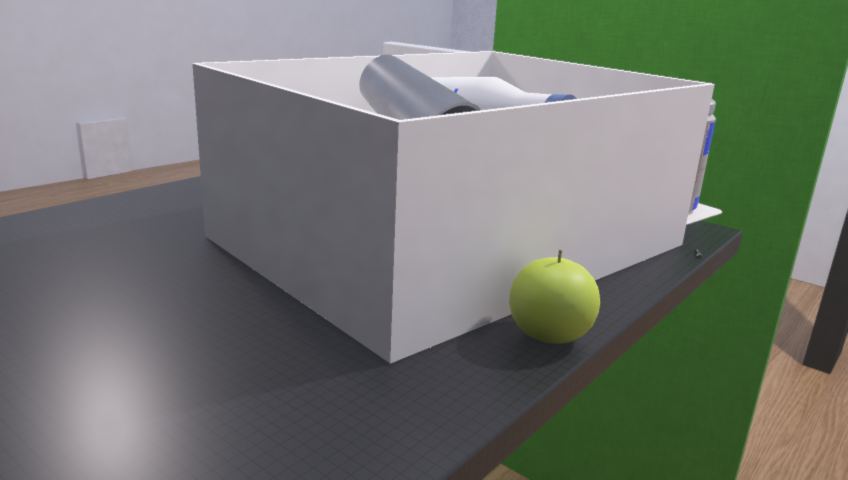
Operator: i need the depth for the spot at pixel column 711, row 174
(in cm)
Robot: I'd say 112.5 cm.
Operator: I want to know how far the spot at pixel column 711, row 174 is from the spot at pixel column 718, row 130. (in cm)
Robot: approx 7.4 cm
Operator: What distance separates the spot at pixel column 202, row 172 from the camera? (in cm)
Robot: It's 65.1 cm away.
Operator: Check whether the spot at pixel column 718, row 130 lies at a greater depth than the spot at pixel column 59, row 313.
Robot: Yes
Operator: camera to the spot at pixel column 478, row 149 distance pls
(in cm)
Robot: Roughly 46.4 cm.
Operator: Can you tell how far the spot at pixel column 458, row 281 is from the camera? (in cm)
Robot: It's about 49.3 cm away.
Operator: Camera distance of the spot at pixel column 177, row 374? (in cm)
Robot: The spot at pixel column 177, row 374 sits about 44.8 cm away.
